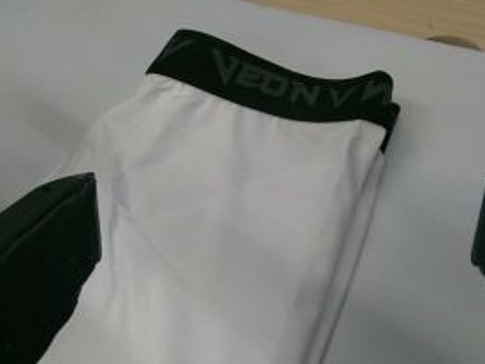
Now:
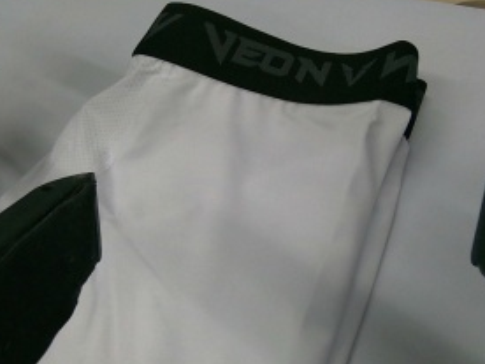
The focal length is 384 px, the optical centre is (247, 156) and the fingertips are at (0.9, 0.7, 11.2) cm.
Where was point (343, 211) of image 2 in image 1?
[328, 213]
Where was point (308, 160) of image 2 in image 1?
[299, 169]
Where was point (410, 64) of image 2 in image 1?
[385, 90]
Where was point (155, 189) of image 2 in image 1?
[166, 191]
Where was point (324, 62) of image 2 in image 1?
[314, 86]
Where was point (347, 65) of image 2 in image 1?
[333, 90]
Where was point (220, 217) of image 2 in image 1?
[222, 216]
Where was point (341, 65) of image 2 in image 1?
[329, 89]
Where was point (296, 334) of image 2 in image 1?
[282, 326]
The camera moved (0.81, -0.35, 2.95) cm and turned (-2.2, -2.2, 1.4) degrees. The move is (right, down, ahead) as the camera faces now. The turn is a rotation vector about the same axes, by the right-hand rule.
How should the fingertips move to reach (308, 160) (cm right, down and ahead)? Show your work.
Same point in image 1: (299, 169)
Lens distortion: small
Corrected for the turn = (299, 169) rotated by (2.2, 2.2, -1.4) degrees = (314, 153)
Shift in y = 153 - 160 = -7 px, too small to triangulate
Depth ≈ 17.1 cm
Right of the camera = (x - centre x) · depth / focal length = (308 - 247) · 17.1 / 384 = 2.7 cm
Down from the camera = (y - centre y) · depth / focal length = (160 - 156) · 17.1 / 384 = 0.2 cm
From the fingertips = (right, down, depth) - fingertips = (2.7, 0.2, 17.1) - (0.9, 0.7, 11.2) = (1.8, -0.5, 5.9) cm
Would the fingertips close on that exact spot? no
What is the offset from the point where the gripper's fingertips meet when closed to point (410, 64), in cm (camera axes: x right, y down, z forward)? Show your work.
Same point in image 1: (385, 90)
Lens distortion: small
Corrected for the turn = (385, 90) rotated by (2.2, 2.2, -1.4) degrees = (401, 70)
Shift in x = 401 - 410 = -9 px, too small to triangulate
Depth ≈ 16.6 cm
Right of the camera = (x - centre x) · depth / focal length = (410 - 247) · 16.6 / 384 = 7.0 cm
Down from the camera = (y - centre y) · depth / focal length = (64 - 156) · 16.6 / 384 = -4.0 cm
From the fingertips = (right, down, depth) - fingertips = (7.0, -4.0, 16.6) - (0.9, 0.7, 11.2) = (6.1, -4.7, 5.4) cm
Would the fingertips close on that exact spot? no
